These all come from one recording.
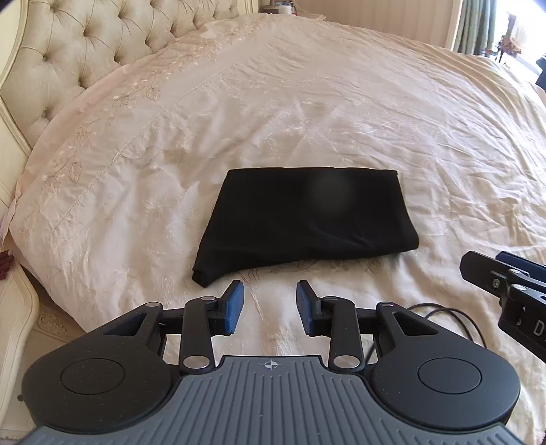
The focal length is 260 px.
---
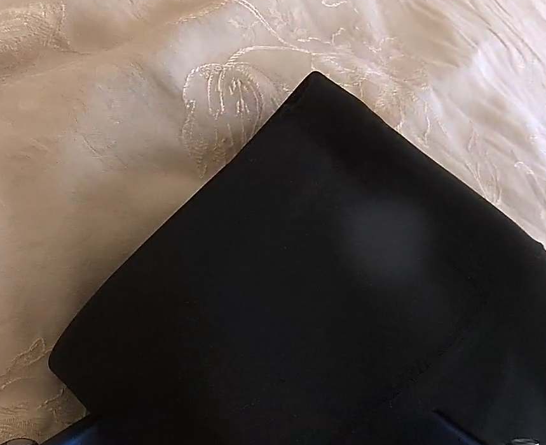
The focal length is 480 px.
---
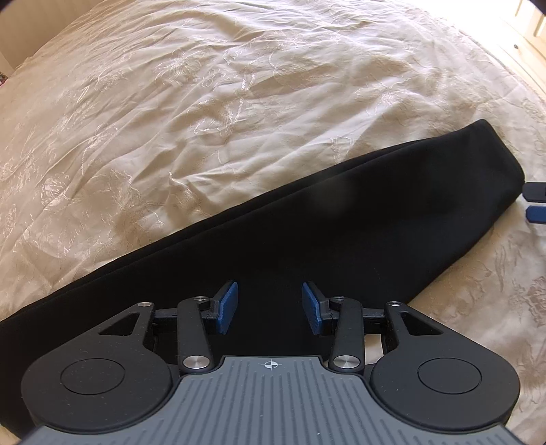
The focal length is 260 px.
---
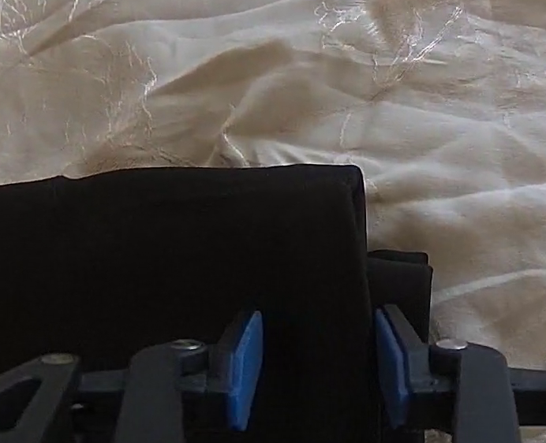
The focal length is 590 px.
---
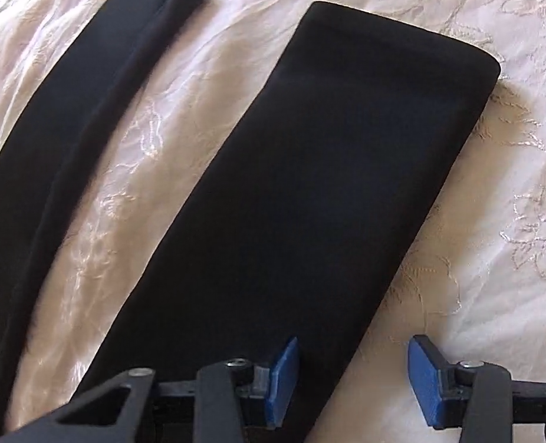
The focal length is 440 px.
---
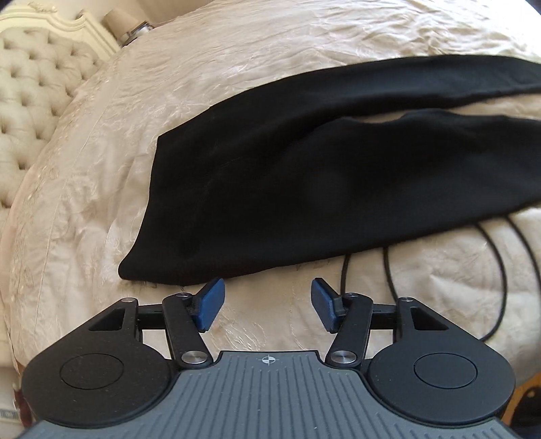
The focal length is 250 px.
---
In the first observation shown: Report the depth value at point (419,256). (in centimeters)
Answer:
About 33.2 centimetres
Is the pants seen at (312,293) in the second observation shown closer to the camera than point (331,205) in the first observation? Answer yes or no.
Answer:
Yes
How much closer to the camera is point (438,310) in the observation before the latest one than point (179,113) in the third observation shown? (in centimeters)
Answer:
9.3 centimetres
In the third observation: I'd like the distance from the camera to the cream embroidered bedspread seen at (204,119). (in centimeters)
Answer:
About 23.1 centimetres
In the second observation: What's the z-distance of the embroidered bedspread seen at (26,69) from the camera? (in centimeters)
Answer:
About 15.1 centimetres
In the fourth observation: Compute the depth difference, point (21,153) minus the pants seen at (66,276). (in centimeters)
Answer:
About 8.8 centimetres
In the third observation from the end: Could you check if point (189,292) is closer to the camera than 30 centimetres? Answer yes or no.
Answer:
Yes
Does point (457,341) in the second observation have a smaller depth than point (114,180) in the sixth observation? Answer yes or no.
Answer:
Yes
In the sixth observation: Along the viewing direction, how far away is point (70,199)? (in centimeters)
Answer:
About 41.7 centimetres
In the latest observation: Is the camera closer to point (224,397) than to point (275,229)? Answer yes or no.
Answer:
Yes
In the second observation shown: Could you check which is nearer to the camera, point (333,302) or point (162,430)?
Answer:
Point (162,430)
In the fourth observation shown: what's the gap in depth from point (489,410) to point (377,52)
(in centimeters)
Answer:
About 15.5 centimetres
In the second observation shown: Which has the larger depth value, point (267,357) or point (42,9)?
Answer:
Point (42,9)
